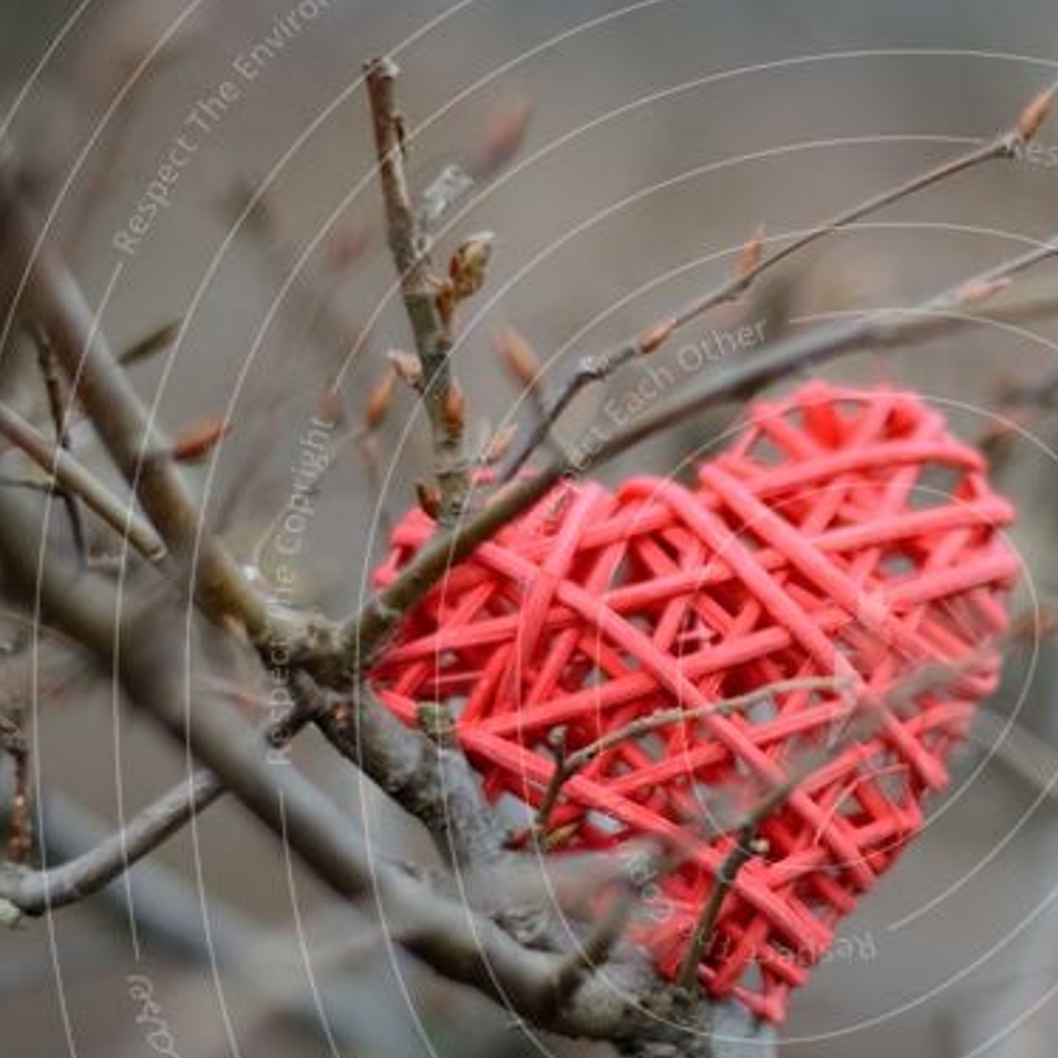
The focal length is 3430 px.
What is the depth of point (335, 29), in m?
0.519
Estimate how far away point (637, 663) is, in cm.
44.4
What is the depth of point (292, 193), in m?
0.520
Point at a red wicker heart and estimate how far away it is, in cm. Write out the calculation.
Location: (731, 669)
Endpoints: (499, 799), (1008, 510)
Span in pixels = √((1008 − 499)² + (799 − 510)²) = 585 px
Real span ≈ 7.7 cm
Distance = focal length × real span / span in pixels = 3430 × 7.7 / 585 = 45.1 cm
